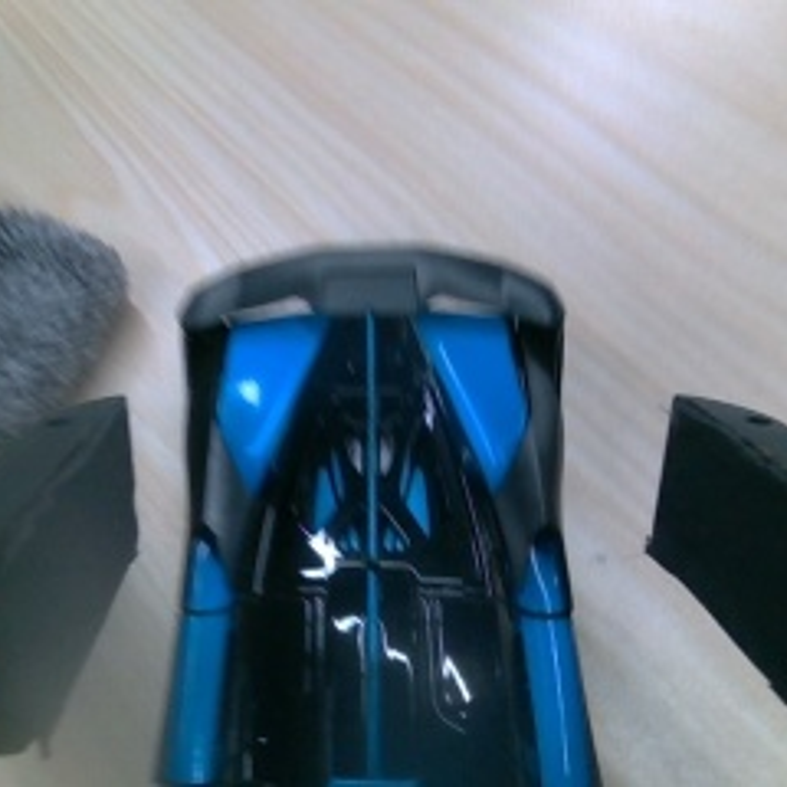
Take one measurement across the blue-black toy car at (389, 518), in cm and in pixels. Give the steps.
Actual span ~ 5.9 cm
Edge pixels: (191, 518), (555, 518)
Span in pixels = 555 - 191 = 364 px
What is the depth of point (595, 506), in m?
0.142
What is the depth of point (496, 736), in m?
0.100
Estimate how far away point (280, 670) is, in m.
0.105
